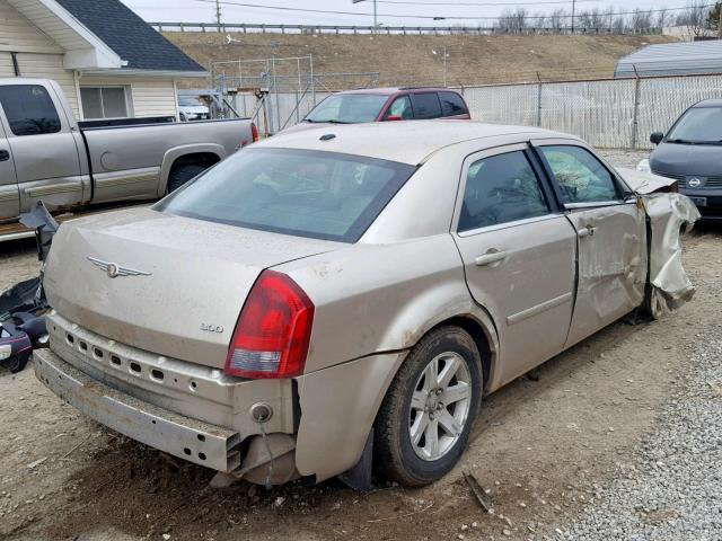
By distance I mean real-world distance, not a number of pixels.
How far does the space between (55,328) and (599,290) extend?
322cm

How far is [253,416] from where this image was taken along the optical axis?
2533 millimetres

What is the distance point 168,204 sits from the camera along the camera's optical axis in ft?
12.4

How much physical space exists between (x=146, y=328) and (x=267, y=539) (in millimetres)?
1014

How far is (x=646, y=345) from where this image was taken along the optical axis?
16.7ft

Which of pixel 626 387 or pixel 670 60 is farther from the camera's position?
pixel 670 60

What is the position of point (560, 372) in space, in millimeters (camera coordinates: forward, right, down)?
(4602, 1348, 691)

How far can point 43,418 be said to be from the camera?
3928 mm

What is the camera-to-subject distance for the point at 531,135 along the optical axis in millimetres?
4090

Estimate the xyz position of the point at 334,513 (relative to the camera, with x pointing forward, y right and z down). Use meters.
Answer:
(3.02, -0.12, 1.08)

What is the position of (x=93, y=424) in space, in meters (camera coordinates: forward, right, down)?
(3.81, -1.50, 0.86)

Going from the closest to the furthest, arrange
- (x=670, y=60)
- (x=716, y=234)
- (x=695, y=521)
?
(x=695, y=521) → (x=716, y=234) → (x=670, y=60)

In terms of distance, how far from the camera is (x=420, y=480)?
3.15m

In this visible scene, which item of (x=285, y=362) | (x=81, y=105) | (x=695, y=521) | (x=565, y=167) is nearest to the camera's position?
(x=285, y=362)

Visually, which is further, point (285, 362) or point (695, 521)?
point (695, 521)

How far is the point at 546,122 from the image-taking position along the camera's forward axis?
76.0 ft

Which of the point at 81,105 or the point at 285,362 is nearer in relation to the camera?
the point at 285,362

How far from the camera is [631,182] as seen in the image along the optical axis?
5.98m

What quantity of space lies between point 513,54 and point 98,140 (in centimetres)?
6720

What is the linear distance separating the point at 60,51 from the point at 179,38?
54.1 metres

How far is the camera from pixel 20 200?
7750 mm

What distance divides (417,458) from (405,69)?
64.6 m

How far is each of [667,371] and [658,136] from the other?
6920 millimetres
